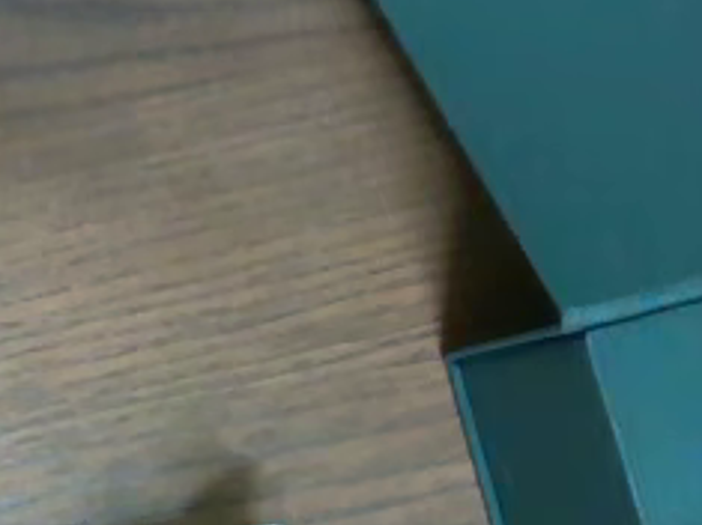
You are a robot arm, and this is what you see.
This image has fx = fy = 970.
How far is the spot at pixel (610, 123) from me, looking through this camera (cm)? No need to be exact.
~27 centimeters
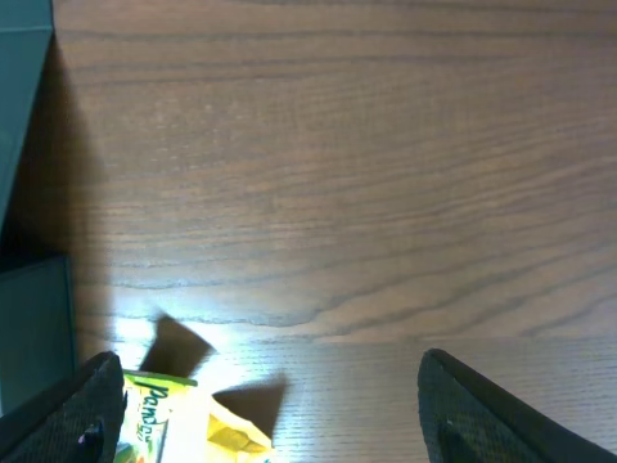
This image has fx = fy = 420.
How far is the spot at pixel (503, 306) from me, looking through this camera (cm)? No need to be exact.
~31 centimeters
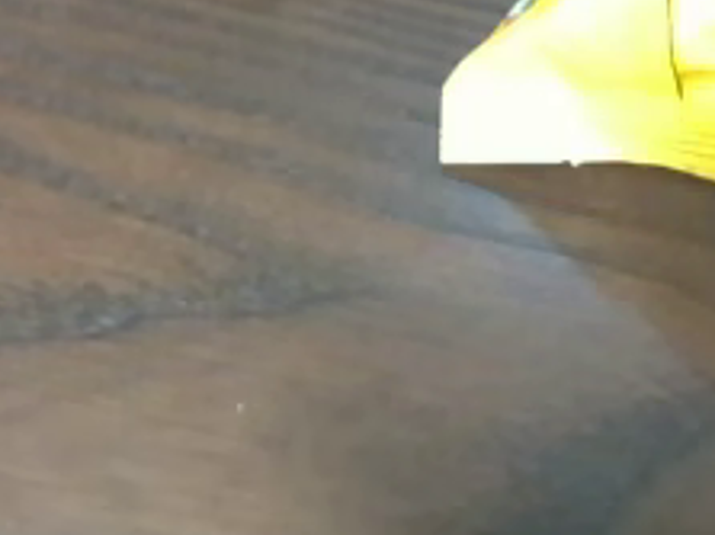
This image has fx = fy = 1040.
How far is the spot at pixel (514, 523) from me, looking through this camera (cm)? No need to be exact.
~16 centimeters
